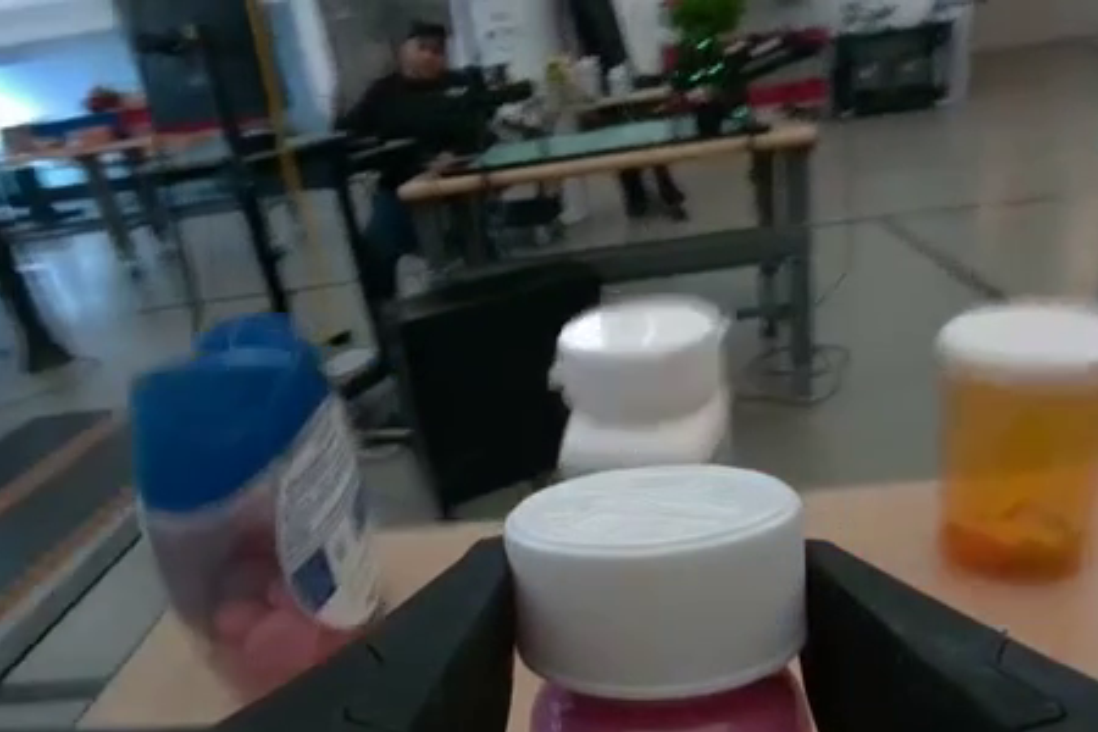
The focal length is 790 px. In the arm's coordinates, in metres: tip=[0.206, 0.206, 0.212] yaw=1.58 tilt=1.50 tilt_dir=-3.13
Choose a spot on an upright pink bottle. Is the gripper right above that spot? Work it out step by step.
Upright pink bottle: at (660, 711)
Where the gripper would land: (659, 584)
Gap right in the picture ≈ -0.001 m
Gap up in the picture ≈ -0.025 m
Picture right, in the arm's axes = (cos(yaw), sin(yaw)) = (cos(1.58), sin(1.58)) = (-0.009, 1.000)
Picture up, in the arm's axes = (-sin(yaw), cos(yaw)) = (-1.000, -0.009)
Move = gap right * picture right + gap up * picture up = -0.001 * (-0.009, 1.000) + (-0.025) * (-1.000, -0.009) = (0.025, -0.001) m
New position = tip + move = (0.206, 0.206) + (0.025, -0.001) = (0.231, 0.205) m
Distance to move = sqrt(0.025^2 + (-0.001)^2) = 0.025 m
Lined up (within 0.02 m)? 0.025 >= 0.02, so no
